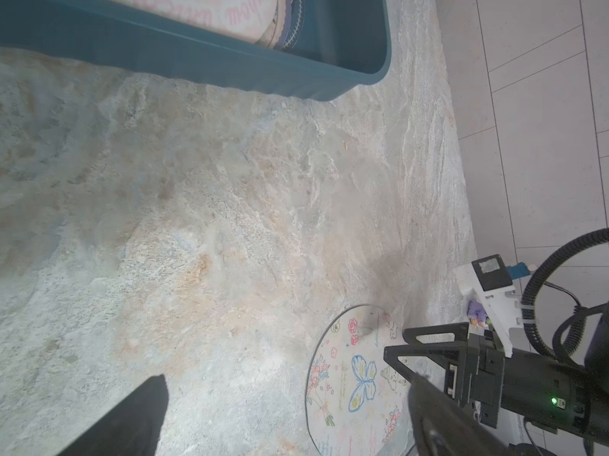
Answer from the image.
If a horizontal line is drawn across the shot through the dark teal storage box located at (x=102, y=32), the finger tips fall below it.
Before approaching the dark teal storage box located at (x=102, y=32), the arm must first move 9.9 centimeters left and 11.6 centimeters up.
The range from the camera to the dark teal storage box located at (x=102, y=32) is 13.4 centimeters.
